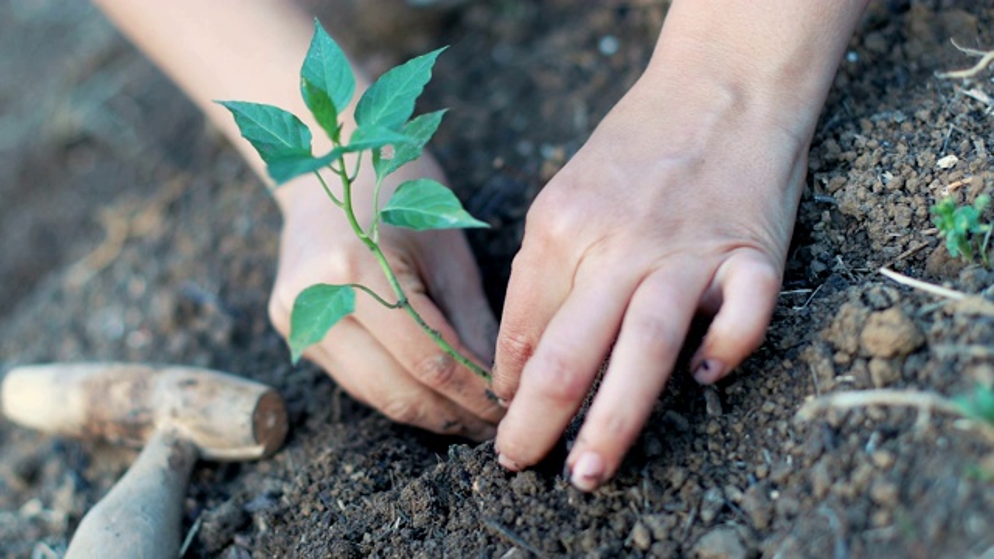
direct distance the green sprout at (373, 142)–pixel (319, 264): 16.4 cm.
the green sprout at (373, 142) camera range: 50.4 cm.
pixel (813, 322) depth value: 56.8 cm.
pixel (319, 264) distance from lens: 65.9 cm.
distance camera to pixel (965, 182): 58.7 cm.
